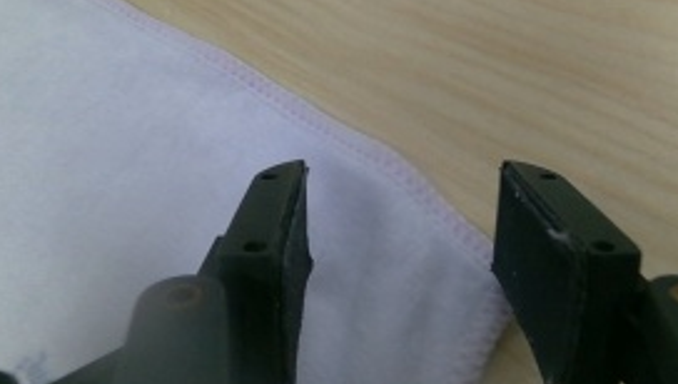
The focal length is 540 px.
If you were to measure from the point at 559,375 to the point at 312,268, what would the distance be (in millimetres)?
51

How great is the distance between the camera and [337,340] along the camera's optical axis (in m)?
0.100

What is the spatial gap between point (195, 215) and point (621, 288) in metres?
0.095

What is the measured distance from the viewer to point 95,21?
176 mm

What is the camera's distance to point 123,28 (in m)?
0.173

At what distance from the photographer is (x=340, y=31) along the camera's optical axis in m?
0.161

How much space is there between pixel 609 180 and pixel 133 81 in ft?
0.446

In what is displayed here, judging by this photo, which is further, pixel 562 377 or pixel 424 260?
pixel 424 260

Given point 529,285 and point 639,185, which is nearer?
point 529,285

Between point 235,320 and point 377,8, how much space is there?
0.118m

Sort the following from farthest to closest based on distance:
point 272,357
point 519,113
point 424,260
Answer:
point 519,113
point 424,260
point 272,357

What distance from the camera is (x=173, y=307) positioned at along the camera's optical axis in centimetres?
6.7

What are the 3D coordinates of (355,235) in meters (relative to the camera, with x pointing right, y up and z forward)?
(0.004, -0.009, 0.114)

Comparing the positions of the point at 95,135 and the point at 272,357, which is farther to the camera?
the point at 95,135

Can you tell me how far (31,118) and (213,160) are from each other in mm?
61

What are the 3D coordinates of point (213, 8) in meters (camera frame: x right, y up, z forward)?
(-0.040, 0.058, 0.171)

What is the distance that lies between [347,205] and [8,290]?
0.293 feet

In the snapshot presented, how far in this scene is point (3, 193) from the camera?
5.96 inches

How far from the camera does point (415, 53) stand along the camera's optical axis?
15.5 cm

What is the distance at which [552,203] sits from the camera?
81 mm

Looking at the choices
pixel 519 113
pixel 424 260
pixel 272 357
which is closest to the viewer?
pixel 272 357

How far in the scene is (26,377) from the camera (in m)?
0.109

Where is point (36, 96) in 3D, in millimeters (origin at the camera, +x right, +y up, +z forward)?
(-92, 29, 166)
